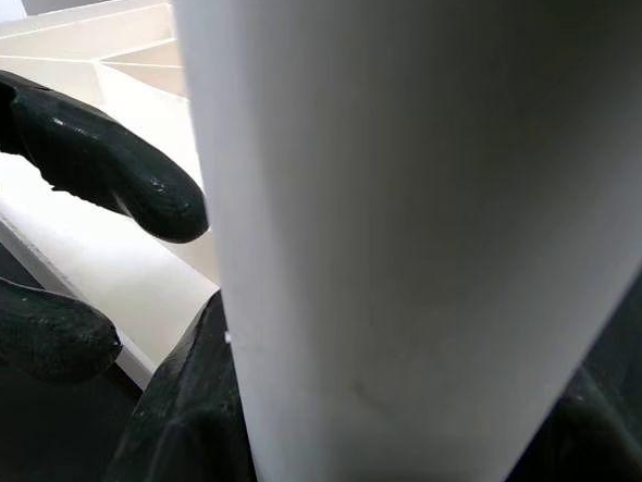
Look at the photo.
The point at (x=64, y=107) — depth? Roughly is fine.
13 centimeters.
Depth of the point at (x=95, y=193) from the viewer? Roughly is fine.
13 centimeters or so.
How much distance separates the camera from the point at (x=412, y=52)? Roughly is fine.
That's 4 centimeters.
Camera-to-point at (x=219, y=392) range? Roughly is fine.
Maybe 6 centimeters.
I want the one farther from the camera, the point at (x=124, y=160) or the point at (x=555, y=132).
Farther: the point at (x=124, y=160)
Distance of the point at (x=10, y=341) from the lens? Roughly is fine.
10 centimeters or so.
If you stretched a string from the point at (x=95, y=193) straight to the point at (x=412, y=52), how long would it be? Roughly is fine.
Roughly 12 centimeters in a straight line.
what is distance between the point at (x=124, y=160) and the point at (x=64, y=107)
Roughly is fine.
3 centimeters or so.
